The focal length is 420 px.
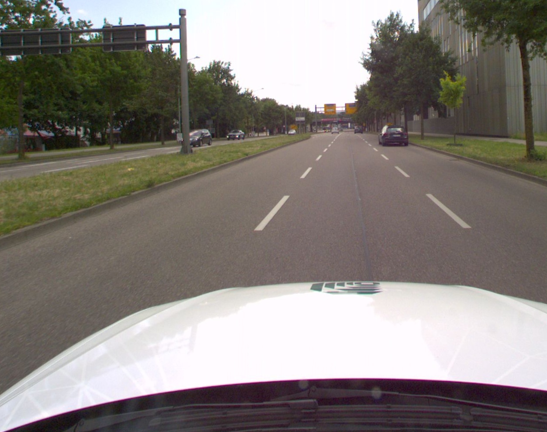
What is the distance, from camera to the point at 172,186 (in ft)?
36.5

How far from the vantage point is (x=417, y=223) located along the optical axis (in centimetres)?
620

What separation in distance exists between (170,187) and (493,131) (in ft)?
107

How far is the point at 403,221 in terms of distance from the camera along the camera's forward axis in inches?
254

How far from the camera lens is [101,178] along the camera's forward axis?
11981 millimetres

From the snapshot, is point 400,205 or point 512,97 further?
point 512,97

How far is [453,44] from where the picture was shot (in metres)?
44.4

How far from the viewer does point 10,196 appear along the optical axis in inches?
381

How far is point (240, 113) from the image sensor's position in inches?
3008

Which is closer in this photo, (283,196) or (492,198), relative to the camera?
(492,198)

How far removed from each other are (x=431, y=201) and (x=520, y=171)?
15.3ft

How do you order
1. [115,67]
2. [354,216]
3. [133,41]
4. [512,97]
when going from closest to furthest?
[354,216], [133,41], [512,97], [115,67]

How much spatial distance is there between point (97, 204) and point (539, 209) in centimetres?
767

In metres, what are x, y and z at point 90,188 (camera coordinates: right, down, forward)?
(-3.78, -0.64, 9.75)

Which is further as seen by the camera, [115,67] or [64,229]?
[115,67]

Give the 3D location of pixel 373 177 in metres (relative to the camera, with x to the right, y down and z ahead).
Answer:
(2.83, -1.01, 11.62)

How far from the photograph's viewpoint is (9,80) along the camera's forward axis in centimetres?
2855

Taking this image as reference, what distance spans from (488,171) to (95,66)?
32.4 m

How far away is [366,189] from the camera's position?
9.66 meters

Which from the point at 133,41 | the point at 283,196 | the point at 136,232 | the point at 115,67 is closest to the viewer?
the point at 136,232

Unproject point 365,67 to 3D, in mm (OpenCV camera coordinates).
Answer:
(9318, -14520, 40045)

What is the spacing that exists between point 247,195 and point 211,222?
7.91 feet

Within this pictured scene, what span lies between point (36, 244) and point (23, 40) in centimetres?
2044
